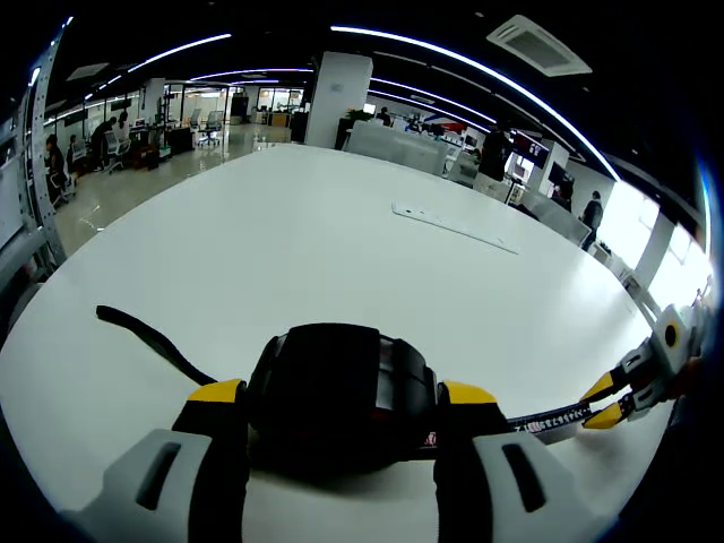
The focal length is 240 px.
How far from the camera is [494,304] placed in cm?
26.7

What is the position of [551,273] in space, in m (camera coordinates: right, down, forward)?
(0.465, -0.008, 0.422)

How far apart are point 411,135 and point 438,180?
27.3cm

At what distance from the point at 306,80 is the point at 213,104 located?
236.2 centimetres

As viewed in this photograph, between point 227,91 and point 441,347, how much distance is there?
6729 millimetres

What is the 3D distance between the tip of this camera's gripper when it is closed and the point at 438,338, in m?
0.116

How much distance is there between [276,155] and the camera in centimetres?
66.6

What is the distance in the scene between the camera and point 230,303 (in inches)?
7.33

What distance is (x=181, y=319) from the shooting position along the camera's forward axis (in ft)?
0.520

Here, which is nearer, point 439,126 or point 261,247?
point 261,247

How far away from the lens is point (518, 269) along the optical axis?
1.234ft

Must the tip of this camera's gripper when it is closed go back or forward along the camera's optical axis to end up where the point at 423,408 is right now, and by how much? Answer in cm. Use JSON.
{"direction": "back", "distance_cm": 3.8}

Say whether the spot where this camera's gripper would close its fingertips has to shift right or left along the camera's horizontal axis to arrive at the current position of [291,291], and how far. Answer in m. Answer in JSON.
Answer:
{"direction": "left", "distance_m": 0.061}

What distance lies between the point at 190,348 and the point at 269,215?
231 millimetres

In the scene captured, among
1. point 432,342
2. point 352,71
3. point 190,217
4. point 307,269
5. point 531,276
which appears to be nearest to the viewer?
point 432,342

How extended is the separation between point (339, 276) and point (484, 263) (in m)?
0.258

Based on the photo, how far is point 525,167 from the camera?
2813mm

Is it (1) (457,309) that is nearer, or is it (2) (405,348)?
(2) (405,348)

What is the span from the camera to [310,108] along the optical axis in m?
4.250

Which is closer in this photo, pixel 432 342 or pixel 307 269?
pixel 432 342

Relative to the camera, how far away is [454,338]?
209mm

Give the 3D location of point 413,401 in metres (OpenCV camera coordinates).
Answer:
(0.021, 0.044, 0.075)

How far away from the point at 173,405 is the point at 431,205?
1.919ft

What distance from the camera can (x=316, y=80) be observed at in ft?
12.804

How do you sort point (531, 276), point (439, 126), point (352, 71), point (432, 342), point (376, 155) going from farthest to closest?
point (439, 126)
point (352, 71)
point (376, 155)
point (531, 276)
point (432, 342)

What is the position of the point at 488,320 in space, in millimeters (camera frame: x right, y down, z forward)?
(153, 50, 239)

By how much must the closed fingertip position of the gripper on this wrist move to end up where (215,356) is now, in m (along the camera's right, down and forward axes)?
(-0.103, -0.001, 0.029)
